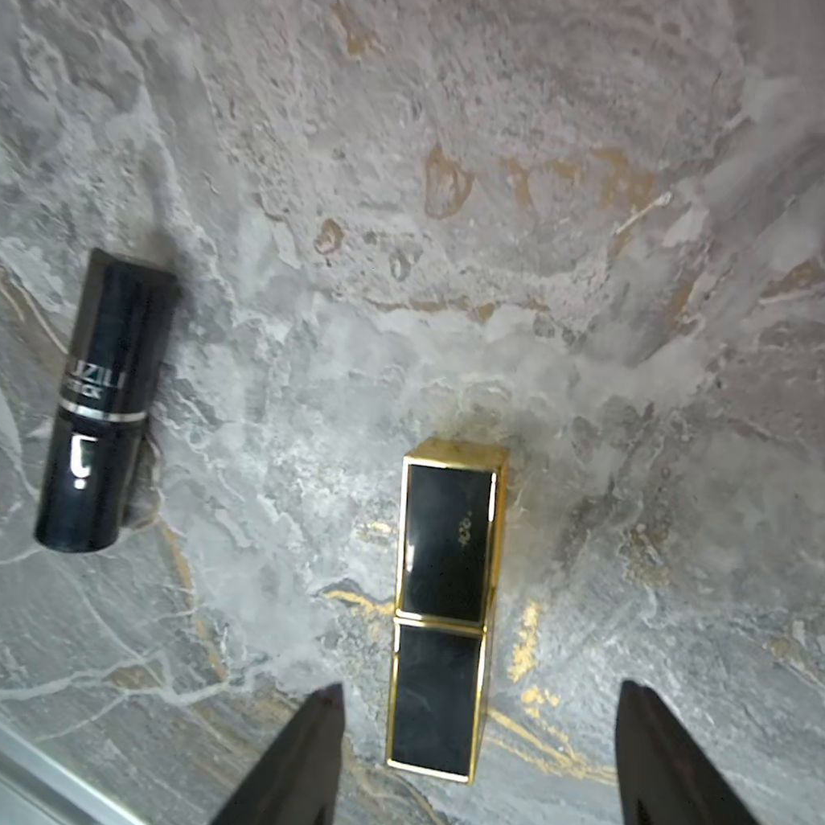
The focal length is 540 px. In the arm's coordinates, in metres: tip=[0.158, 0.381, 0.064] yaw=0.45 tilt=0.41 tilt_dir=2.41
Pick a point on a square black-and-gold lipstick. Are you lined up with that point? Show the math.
Square black-and-gold lipstick: pixel (451, 607)
Going straight down, the gripper lands at: (537, 600)
Gap right in the picture ≈ -0.018 m
Gap up in the picture ≈ 0.006 m
Picture right, in the arm's axes = (cos(yaw), sin(yaw)) = (cos(0.45), sin(0.45)) = (0.900, 0.435)
Picture up, in the arm's axes = (-sin(yaw), cos(yaw)) = (-0.435, 0.900)
Move = gap right * picture right + gap up * picture up = -0.018 * (0.900, 0.435) + 0.006 * (-0.435, 0.900) = (-0.019, -0.002) m
Target = tip + move = (0.158, 0.381) + (-0.019, -0.002) = (0.139, 0.379) m
Distance to move = sqrt((-0.019)^2 + (-0.002)^2) = 0.019 m
Lined up (within 0.02 m)? 0.019 < 0.02, so yes
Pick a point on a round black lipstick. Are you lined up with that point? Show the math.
Round black lipstick: pixel (104, 398)
Going straight down, the gripper lands at: (537, 600)
Gap right in the picture ≈ -0.111 m
Gap up in the picture ≈ 0.049 m
Picture right, in the arm's axes = (cos(yaw), sin(yaw)) = (cos(0.45), sin(0.45)) = (0.900, 0.435)
Picture up, in the arm's axes = (-sin(yaw), cos(yaw)) = (-0.435, 0.900)
Move = gap right * picture right + gap up * picture up = -0.111 * (0.900, 0.435) + 0.049 * (-0.435, 0.900) = (-0.121, -0.004) m
Target = tip + move = (0.158, 0.381) + (-0.121, -0.004) = (0.037, 0.377) m
Distance to move = sqrt((-0.121)^2 + (-0.004)^2) = 0.121 m
Lined up (within 0.02 m)? 0.121 >= 0.02, so no
